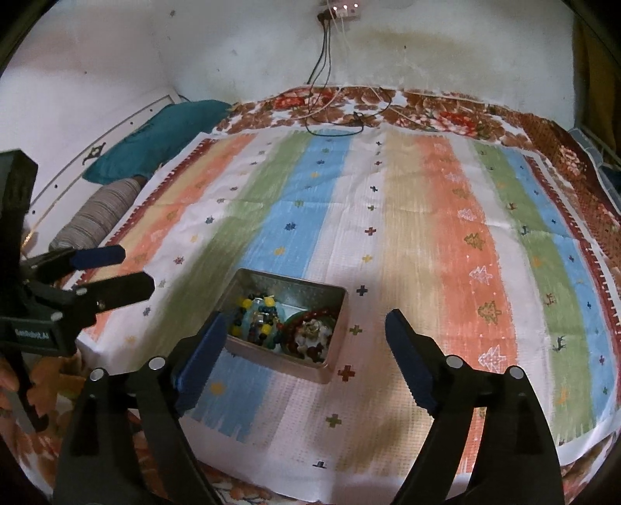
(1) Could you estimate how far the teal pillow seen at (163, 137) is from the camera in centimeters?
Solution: 72.7
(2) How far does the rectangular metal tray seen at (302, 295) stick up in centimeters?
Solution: 5.9
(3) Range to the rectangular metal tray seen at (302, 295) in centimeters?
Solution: 28.9
